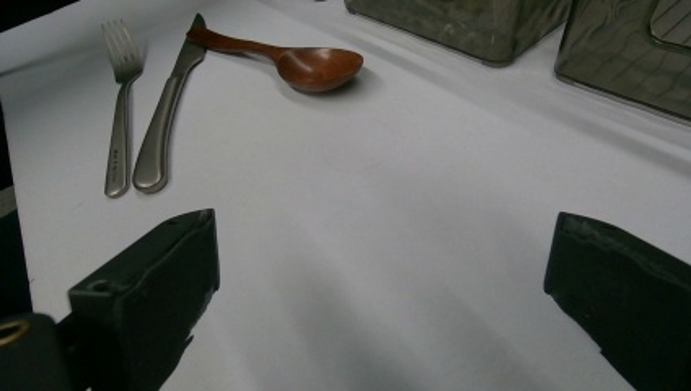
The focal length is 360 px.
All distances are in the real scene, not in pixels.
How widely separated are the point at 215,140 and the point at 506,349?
18.4 centimetres

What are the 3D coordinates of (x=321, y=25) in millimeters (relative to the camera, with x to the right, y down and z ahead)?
(-18, -134, 279)

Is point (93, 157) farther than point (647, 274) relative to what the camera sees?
Yes

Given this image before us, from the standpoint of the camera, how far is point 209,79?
10.30 inches

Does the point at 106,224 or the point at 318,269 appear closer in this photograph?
the point at 318,269

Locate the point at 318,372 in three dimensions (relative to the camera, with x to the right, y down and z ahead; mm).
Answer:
(-9, 61, 121)

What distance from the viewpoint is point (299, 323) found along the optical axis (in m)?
0.134

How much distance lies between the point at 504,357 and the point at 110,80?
0.339m

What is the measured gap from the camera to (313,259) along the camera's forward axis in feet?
0.491

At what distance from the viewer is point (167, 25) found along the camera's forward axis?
34.4cm

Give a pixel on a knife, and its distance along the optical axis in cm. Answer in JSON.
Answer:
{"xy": [167, 114], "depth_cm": 23.4}

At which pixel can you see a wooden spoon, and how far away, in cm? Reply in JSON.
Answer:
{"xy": [315, 65], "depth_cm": 21.1}

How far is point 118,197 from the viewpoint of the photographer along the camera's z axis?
19.9cm

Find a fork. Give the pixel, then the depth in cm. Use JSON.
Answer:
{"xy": [121, 105], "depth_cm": 25.7}

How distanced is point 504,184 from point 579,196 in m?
0.028

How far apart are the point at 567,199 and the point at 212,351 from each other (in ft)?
0.499

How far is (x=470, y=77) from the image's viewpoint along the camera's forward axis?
0.203 meters

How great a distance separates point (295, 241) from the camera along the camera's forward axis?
0.515 feet

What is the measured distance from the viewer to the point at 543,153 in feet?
0.524

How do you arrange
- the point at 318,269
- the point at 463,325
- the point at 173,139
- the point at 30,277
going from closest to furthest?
the point at 463,325 < the point at 318,269 < the point at 30,277 < the point at 173,139
